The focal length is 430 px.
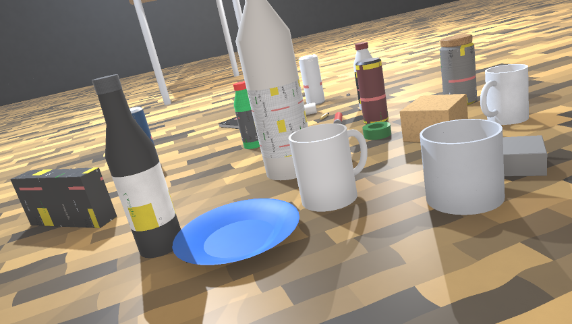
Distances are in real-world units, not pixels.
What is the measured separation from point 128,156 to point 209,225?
14.7 cm

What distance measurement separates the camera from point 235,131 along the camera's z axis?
1104 millimetres

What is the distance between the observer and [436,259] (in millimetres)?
430

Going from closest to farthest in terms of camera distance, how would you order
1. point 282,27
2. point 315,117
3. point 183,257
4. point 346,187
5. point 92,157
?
1. point 183,257
2. point 346,187
3. point 282,27
4. point 315,117
5. point 92,157

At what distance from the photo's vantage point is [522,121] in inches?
29.34

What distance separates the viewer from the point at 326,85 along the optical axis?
145.3 cm

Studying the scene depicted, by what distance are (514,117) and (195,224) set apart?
56.8 cm

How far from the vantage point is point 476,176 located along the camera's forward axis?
479mm

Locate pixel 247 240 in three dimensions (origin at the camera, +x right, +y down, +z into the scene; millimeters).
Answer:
(-49, 99, 537)

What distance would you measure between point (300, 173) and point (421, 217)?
165 mm

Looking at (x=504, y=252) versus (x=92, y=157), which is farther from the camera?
(x=92, y=157)

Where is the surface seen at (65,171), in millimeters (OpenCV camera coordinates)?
(-361, 15, 700)

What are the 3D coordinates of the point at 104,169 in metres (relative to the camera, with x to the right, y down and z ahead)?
(-0.429, 0.018, 1.008)

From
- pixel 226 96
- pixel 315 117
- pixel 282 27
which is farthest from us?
pixel 226 96

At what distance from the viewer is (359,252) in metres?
0.469

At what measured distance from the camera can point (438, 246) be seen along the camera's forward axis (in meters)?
0.450

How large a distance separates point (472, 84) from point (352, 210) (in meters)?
0.500

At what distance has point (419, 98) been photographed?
2.659 feet

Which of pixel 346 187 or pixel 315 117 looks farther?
pixel 315 117

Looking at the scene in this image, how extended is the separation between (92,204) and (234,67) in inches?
63.77

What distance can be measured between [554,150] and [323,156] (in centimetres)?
34.4

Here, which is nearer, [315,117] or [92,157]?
[315,117]

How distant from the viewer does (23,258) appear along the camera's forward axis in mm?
632
